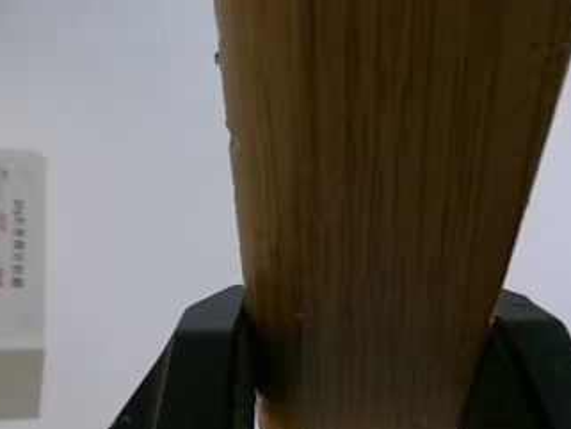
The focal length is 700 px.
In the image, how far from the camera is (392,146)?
63 millimetres

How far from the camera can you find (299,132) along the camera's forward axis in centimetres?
6.3

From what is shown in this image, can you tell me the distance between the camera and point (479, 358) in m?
0.079

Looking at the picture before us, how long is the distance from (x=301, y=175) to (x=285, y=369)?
29 mm

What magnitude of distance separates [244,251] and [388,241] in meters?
0.017

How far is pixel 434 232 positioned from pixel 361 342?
18 mm

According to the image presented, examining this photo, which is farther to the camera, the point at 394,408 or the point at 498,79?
the point at 394,408

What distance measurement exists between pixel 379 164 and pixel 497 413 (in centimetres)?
3.2

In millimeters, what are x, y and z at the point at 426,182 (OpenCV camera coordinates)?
(13, -3, 65)

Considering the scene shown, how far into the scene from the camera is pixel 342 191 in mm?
66

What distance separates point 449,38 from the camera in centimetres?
5.7

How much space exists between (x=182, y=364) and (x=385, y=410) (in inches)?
1.15

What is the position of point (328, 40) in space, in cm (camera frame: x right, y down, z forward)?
(0.4, -1.4, 5.8)

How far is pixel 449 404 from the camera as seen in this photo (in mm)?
86

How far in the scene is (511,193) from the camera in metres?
0.065

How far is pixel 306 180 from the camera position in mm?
66

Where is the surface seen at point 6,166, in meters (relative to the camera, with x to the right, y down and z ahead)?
(-0.202, -0.035, 0.503)

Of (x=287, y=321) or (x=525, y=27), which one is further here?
(x=287, y=321)

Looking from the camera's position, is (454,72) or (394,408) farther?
(394,408)

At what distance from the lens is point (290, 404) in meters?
0.089

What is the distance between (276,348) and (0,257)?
0.418 metres
